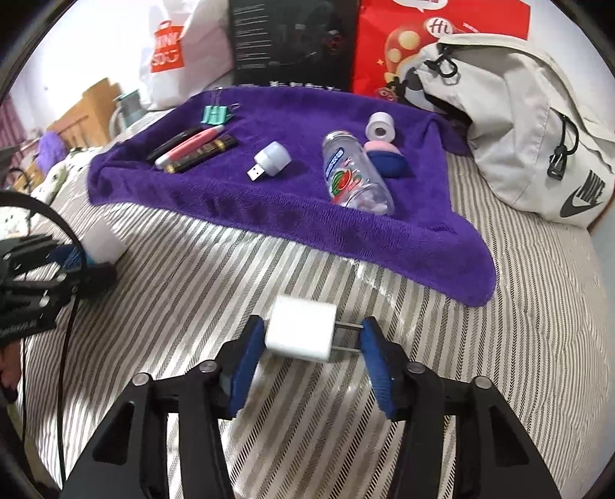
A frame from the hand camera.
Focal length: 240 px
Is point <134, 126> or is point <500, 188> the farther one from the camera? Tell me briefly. Point <134, 126> is more distant.
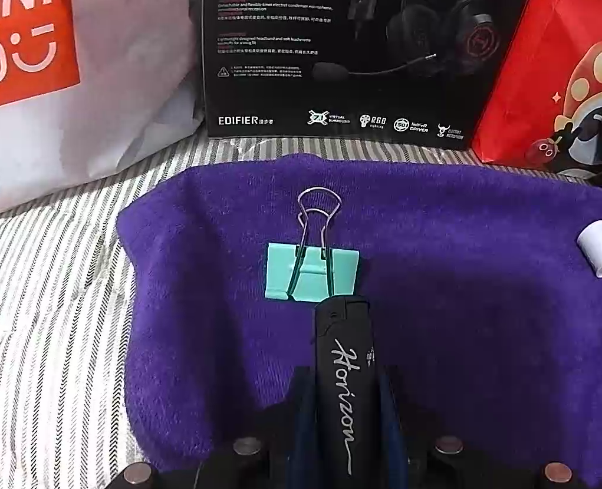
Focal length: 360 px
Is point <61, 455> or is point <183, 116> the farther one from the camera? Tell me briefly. Point <183, 116> is more distant.
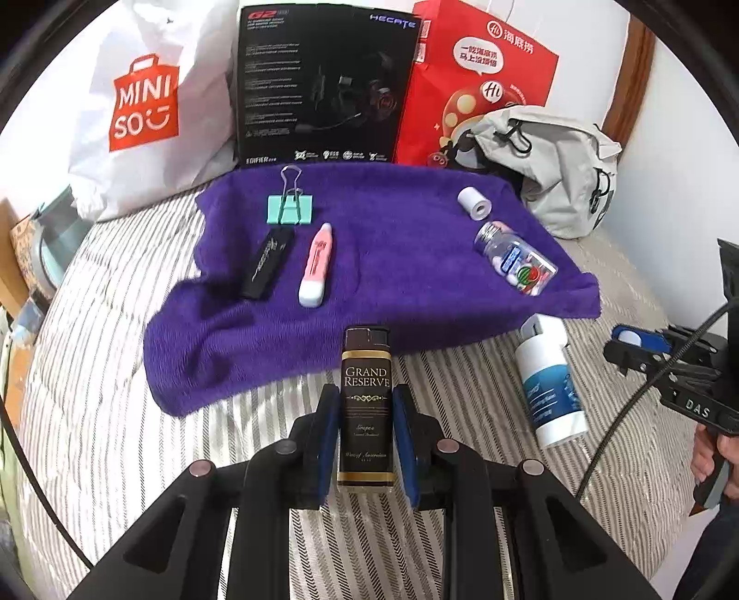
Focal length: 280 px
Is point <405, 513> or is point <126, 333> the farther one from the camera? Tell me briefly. Point <126, 333> is more distant.
